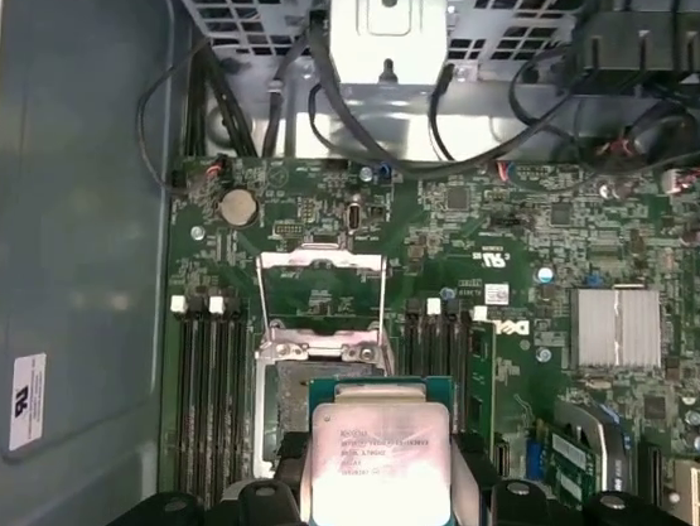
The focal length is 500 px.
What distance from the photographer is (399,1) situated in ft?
0.67

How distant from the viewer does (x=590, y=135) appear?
278mm

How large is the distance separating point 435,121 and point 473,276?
92 mm

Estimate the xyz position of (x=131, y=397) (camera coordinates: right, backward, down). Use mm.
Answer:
(-108, -248, 67)

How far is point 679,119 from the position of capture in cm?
26.7

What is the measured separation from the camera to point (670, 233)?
277 millimetres

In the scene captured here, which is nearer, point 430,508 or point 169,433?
point 430,508

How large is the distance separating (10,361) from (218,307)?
0.360ft

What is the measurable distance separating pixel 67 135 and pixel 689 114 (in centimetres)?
30.0

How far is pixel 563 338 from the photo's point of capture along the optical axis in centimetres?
27.5

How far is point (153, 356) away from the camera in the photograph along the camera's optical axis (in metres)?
0.27

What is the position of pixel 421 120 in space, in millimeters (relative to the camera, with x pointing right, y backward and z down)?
(43, -298, -85)

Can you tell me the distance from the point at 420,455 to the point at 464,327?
12.9cm

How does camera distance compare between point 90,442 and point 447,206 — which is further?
point 447,206

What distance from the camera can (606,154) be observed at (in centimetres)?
27.5

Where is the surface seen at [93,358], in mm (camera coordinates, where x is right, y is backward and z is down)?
(-109, -213, 41)

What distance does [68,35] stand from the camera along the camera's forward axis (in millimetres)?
181

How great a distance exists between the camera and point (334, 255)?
0.27 metres

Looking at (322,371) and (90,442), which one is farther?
(322,371)

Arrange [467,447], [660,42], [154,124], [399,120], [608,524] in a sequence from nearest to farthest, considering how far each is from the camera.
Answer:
[608,524] → [467,447] → [660,42] → [154,124] → [399,120]

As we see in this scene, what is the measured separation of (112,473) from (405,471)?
0.16 m

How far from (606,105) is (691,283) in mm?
110

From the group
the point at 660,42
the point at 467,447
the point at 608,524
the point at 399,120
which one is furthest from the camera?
the point at 399,120
